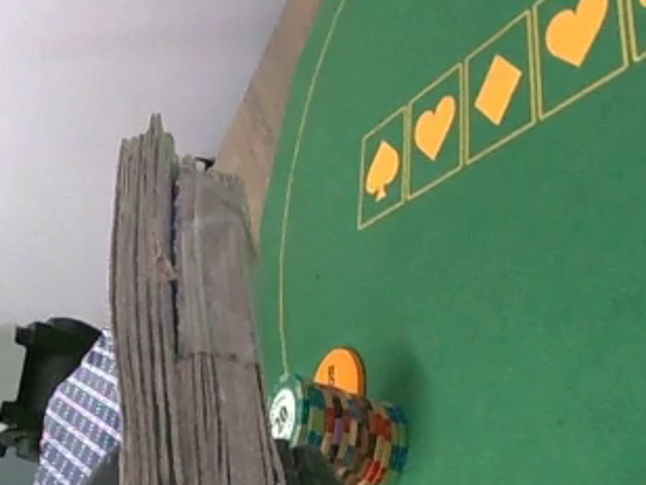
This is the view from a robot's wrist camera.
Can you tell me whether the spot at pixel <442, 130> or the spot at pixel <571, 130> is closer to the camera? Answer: The spot at pixel <571, 130>.
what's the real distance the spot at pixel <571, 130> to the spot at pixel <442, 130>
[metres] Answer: 0.087 meters.
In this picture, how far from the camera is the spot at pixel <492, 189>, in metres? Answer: 0.347 meters.
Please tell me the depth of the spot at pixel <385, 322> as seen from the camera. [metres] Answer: 0.395 meters.
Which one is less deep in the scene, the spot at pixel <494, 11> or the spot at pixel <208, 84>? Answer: The spot at pixel <494, 11>.
